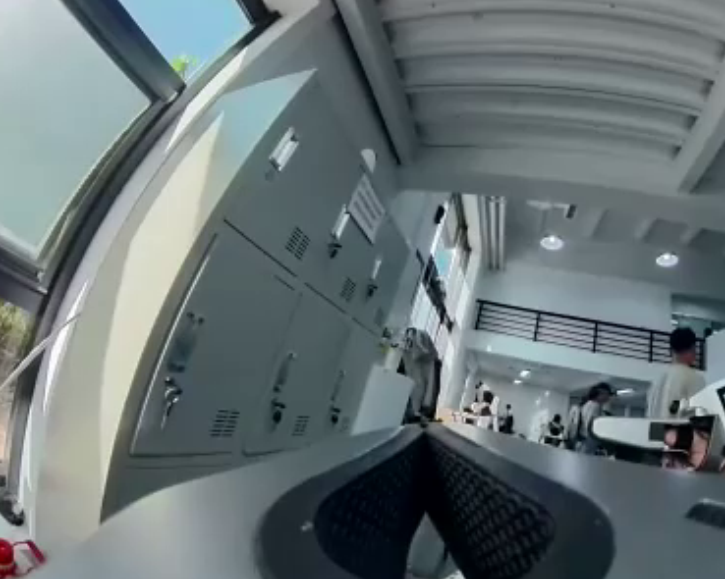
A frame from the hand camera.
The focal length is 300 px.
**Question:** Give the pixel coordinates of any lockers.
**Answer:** 268,358

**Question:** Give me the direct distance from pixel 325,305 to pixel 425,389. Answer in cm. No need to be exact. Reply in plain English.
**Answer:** Approximately 241 centimeters.

